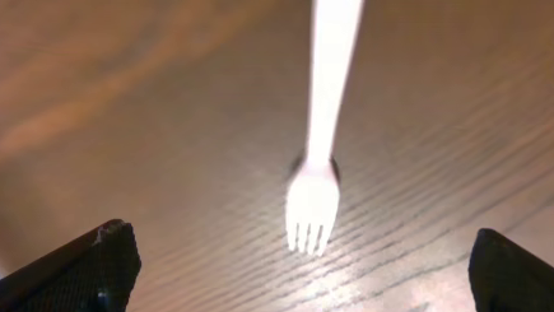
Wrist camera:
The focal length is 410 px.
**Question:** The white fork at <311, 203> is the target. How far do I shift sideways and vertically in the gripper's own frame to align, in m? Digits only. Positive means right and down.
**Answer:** 0.006, 0.065

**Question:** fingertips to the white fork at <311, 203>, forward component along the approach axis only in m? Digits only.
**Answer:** 0.106

